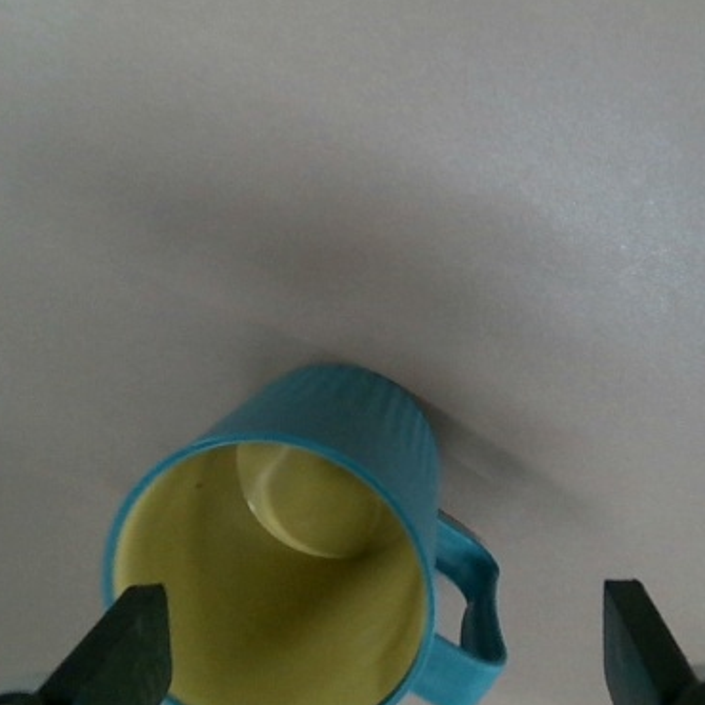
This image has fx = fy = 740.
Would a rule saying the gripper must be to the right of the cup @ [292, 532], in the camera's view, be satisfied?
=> Yes.
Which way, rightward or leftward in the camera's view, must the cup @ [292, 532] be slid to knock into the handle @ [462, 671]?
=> Rightward.
